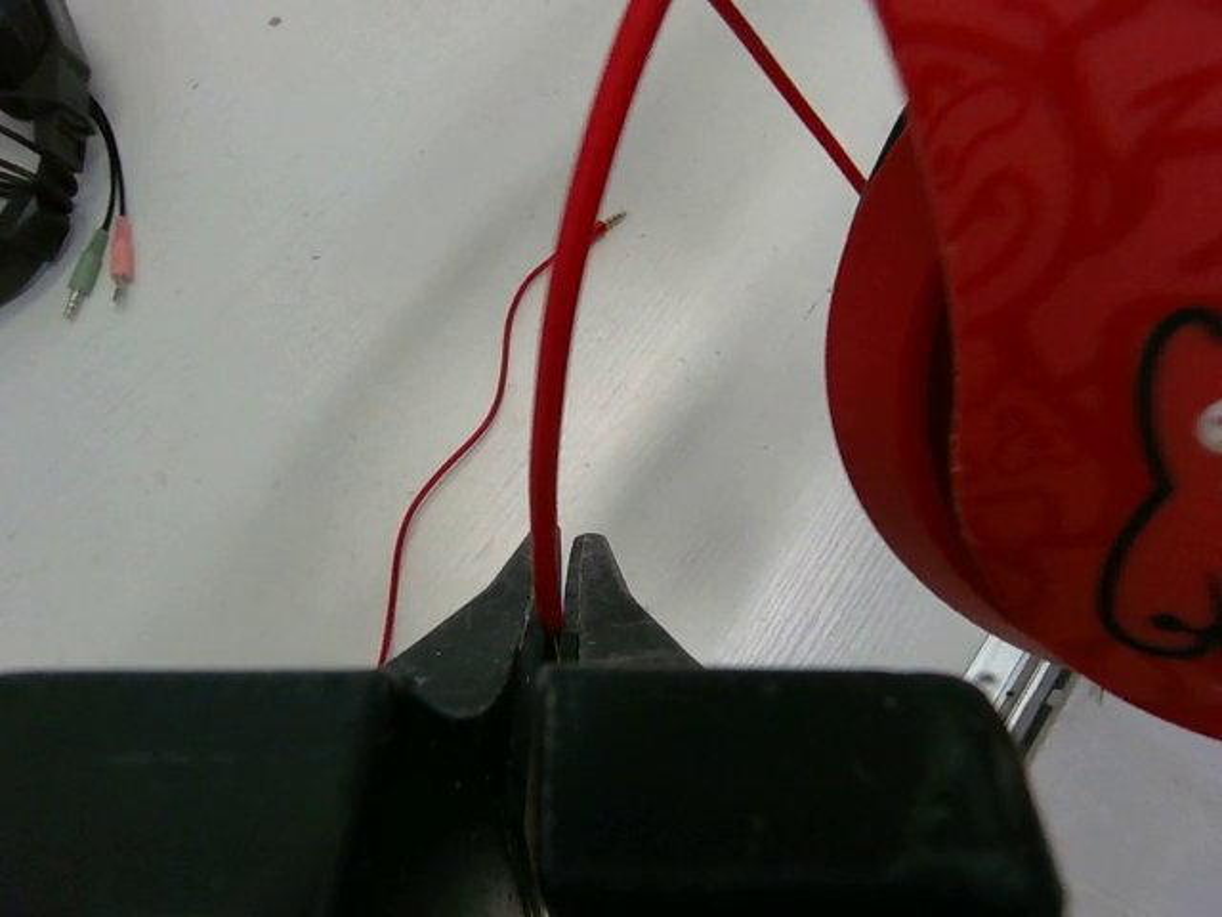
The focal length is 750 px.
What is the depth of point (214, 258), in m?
0.371
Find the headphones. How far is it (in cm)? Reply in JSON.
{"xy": [44, 71], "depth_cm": 34.0}
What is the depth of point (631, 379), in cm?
36.7
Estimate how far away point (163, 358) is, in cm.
35.8
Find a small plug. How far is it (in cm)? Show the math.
Position in the image: (86, 272)
Endpoints: (65, 315), (107, 232)
Apparent size = √((107 − 65)² + (315 − 232)²) = 93 px
True size ≈ 4.6 cm
Distance from the camera = focal length × true size / apparent size = 750 × 4.6 / 93 = 37.1 cm
